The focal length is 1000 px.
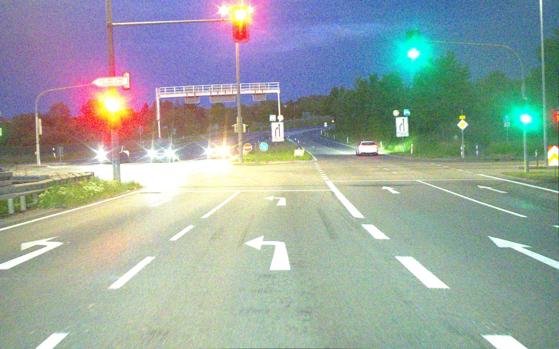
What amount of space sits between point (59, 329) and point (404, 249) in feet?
25.7

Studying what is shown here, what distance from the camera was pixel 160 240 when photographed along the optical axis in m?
16.8

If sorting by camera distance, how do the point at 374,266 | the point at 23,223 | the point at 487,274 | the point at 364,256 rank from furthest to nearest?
1. the point at 23,223
2. the point at 364,256
3. the point at 374,266
4. the point at 487,274

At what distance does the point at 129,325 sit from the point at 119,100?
2995 cm

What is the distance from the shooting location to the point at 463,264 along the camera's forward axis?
13.5 m

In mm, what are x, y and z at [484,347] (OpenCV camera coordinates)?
(1589, 1352, 7664)

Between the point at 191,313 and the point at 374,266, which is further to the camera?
the point at 374,266

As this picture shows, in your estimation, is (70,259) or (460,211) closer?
(70,259)

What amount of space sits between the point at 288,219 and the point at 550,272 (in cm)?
993

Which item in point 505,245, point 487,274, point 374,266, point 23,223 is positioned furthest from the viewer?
point 23,223

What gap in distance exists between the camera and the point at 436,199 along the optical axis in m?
29.5

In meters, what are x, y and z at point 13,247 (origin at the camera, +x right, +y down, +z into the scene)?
(-4.16, 1.19, 15.71)

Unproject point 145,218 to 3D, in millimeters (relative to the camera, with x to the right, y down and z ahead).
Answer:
(-2967, 1060, 22414)

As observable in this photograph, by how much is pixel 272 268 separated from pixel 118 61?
2638 centimetres

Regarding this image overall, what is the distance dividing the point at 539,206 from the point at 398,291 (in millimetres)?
16195

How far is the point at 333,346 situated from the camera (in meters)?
7.85

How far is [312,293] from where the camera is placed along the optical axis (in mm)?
10693

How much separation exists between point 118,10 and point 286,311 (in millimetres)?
30099

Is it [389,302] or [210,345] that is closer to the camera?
[210,345]

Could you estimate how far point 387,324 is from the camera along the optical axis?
28.9 feet

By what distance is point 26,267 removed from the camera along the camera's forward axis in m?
13.0

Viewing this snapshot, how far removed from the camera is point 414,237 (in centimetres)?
1747

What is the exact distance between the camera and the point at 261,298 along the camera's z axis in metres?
10.3
